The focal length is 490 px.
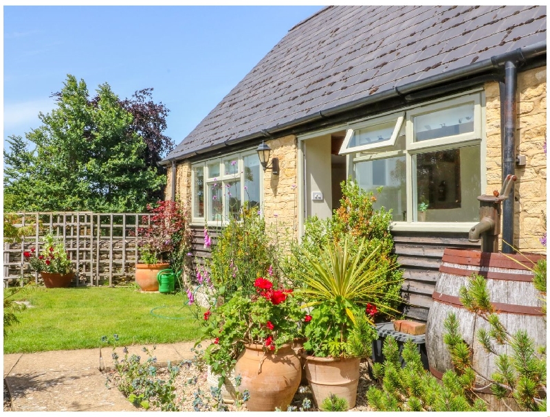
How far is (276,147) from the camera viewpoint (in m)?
7.62

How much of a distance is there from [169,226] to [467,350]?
343 inches

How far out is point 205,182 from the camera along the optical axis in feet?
33.5

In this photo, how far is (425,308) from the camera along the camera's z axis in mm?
4941

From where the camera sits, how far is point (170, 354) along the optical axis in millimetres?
5195

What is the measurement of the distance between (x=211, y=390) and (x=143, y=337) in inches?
99.6

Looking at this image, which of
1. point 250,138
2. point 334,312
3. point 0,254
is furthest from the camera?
point 250,138

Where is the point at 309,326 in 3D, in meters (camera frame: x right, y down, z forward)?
(0.28, 0.96, 3.96)

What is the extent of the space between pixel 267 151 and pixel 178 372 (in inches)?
170

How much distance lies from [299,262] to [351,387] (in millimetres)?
1820

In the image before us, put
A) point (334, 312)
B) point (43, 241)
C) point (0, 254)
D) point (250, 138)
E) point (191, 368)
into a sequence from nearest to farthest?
point (0, 254), point (334, 312), point (191, 368), point (250, 138), point (43, 241)

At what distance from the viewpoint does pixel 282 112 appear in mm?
7648

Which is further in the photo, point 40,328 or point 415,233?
point 40,328

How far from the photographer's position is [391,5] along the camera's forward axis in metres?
7.46

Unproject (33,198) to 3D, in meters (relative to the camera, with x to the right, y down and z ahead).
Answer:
(-8.85, -0.35, 17.91)

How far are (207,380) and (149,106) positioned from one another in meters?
19.1

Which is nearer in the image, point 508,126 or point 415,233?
point 508,126

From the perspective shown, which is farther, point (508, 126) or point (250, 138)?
point (250, 138)

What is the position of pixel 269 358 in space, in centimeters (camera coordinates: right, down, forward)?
(-4, 112, 365)

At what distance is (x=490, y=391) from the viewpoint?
3301 mm

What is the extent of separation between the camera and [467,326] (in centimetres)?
344

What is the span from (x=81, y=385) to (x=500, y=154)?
4.13 meters

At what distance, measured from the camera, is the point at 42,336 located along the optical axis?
609cm
